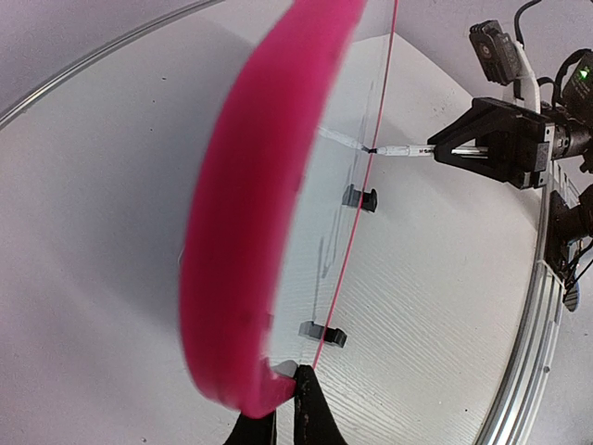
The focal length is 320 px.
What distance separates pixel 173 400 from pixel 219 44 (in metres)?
0.46

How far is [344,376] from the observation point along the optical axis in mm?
280

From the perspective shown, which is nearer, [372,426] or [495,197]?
[372,426]

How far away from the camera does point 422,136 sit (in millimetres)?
446

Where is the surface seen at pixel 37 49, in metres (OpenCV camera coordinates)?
(-0.331, -0.220, 0.282)

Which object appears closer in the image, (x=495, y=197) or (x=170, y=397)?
(x=170, y=397)

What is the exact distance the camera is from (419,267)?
352mm

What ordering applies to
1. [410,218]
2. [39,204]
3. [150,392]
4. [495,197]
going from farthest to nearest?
1. [495,197]
2. [410,218]
3. [39,204]
4. [150,392]

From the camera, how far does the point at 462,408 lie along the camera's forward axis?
11.57 inches

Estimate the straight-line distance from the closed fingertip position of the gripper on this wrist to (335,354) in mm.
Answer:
215

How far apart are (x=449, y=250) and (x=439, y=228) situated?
0.03m

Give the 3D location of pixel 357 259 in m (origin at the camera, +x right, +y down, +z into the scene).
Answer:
(0.074, 0.046, 0.333)

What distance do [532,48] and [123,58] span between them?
70.7 cm

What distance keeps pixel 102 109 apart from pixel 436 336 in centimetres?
47.9

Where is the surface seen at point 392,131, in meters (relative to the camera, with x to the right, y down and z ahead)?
(0.151, -0.124, 0.430)

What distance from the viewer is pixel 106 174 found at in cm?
29.3

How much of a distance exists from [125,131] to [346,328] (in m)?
0.32

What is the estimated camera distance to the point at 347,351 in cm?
29.0

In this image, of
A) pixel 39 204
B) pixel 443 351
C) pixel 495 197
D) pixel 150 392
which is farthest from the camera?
pixel 495 197

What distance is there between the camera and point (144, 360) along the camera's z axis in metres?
0.24

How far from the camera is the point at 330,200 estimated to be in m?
0.34

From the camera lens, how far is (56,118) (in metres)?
0.30

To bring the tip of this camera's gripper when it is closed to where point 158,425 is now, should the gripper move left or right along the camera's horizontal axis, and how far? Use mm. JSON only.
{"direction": "left", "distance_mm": 113}

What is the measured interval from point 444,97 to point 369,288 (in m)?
0.41

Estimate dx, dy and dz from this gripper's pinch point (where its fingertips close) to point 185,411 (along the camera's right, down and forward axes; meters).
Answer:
(-0.090, 0.118, 0.136)

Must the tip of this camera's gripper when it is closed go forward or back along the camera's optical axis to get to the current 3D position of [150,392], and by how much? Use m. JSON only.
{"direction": "forward", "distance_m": 0.134}

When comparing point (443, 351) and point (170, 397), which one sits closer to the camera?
point (170, 397)
